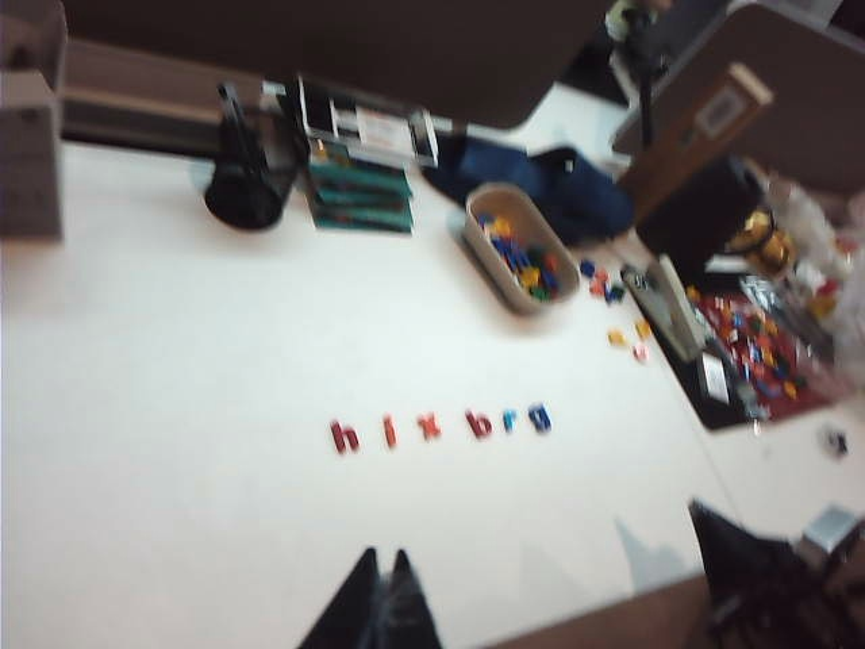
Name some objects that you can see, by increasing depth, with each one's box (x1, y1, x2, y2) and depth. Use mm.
1. beige plastic bin: [464, 183, 580, 314], 844 mm
2. blue cloth: [424, 137, 634, 243], 849 mm

